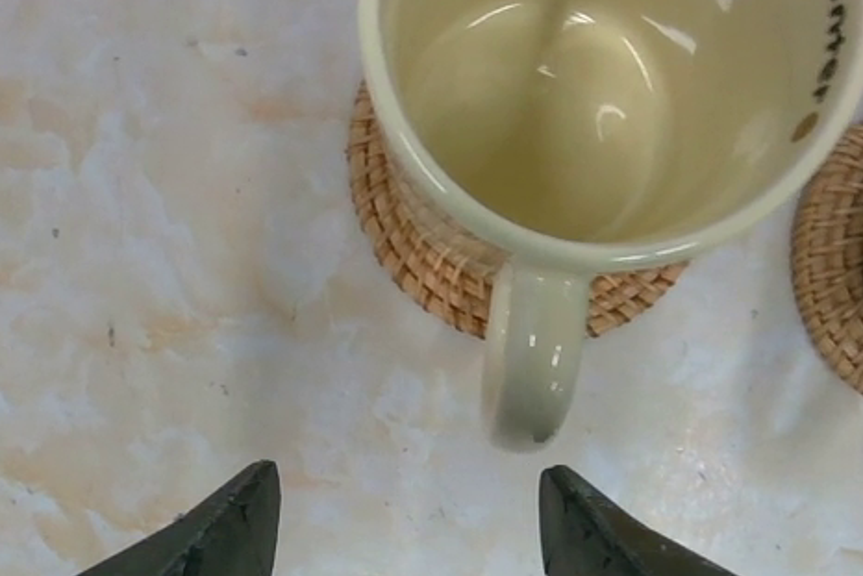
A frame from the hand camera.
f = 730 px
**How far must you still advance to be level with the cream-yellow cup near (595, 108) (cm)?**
approx. 11 cm

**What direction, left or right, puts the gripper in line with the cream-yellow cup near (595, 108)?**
right

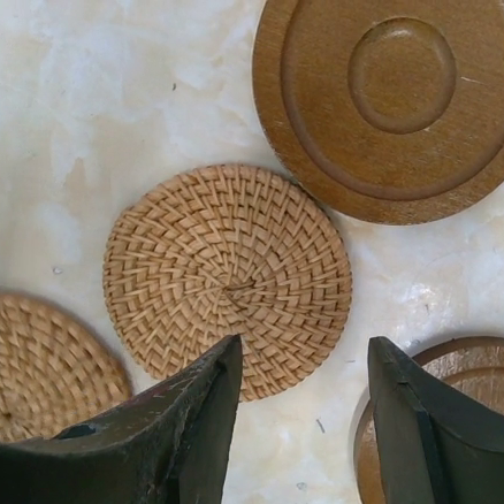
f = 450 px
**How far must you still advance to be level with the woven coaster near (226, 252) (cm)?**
approx. 4 cm

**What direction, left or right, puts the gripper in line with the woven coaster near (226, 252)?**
left

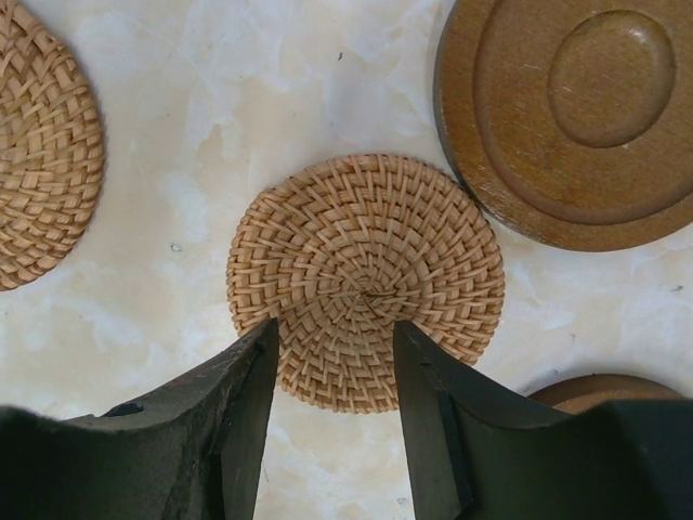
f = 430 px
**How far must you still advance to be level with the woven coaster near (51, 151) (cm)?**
approx. 4 cm

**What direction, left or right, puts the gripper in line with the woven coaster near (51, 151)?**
left

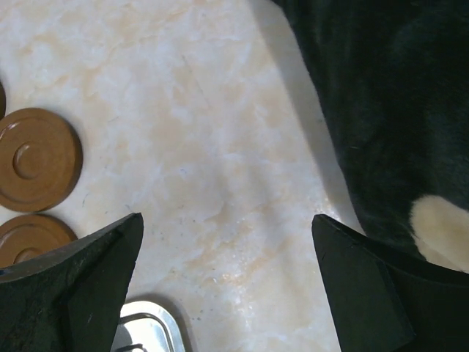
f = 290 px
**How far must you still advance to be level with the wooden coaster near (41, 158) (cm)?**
approx. 12 cm

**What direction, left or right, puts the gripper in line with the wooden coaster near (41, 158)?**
left

